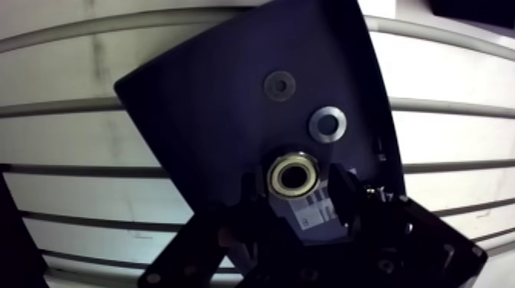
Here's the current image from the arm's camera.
Q1. Measure the width of the metal bearing seen at (329,113) from the image. I need it in centimeters.
A1. around 2.3 cm

Q2. How far is the metal bearing seen at (329,113) from where the picture was taken in centimeters?
A2. around 16.7 cm

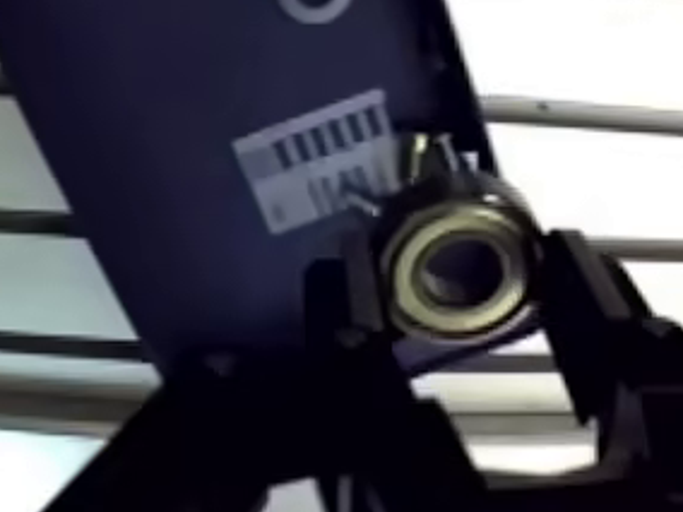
Q3. Measure the width of the small label seen at (313,159) from the image. I need it in centimeters.
A3. around 4.7 cm

Q4. How far is the small label seen at (313,159) from where the picture was taken in centimeters?
A4. around 29.7 cm

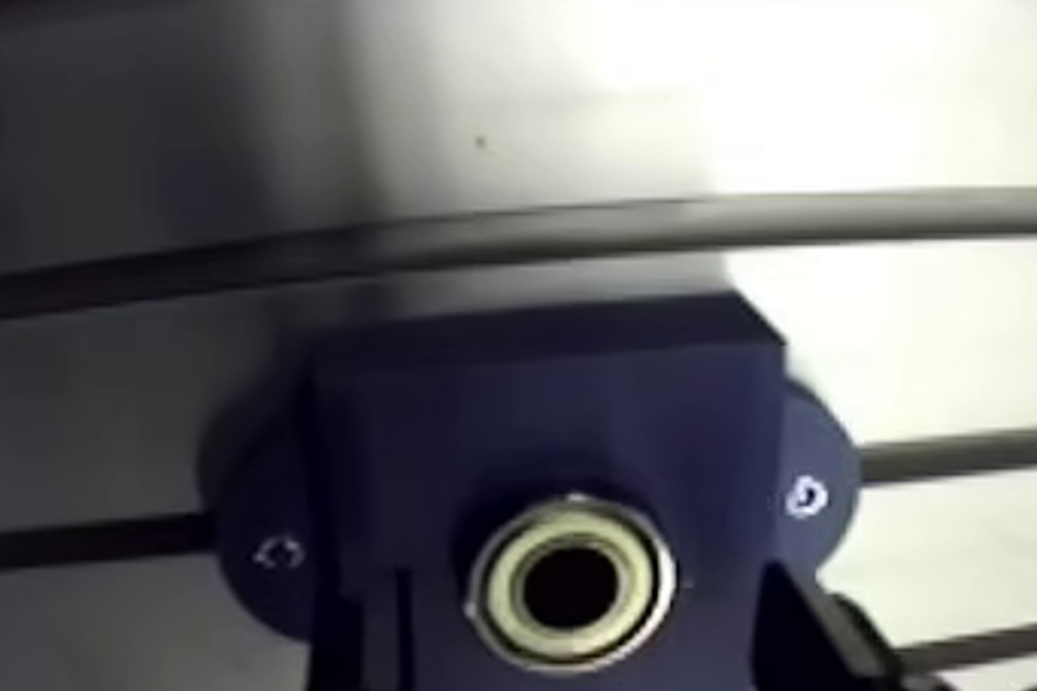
Q5. Measure the width of the metallic bearing from the image. I need it in centimeters.
A5. around 3.3 cm

Q6. How far is the screw seen at (283,553) from where the picture was taken in centimeters?
A6. around 20.8 cm

